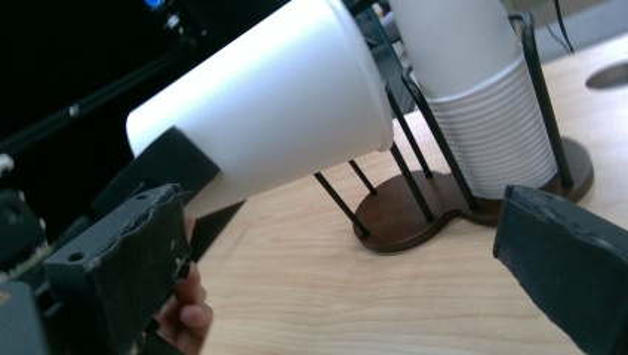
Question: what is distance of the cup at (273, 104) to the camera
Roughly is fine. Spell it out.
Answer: eleven centimetres

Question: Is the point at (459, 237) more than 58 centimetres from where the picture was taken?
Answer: no

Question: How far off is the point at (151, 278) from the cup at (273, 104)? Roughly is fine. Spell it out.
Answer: seven centimetres

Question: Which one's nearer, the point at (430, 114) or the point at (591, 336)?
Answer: the point at (591, 336)

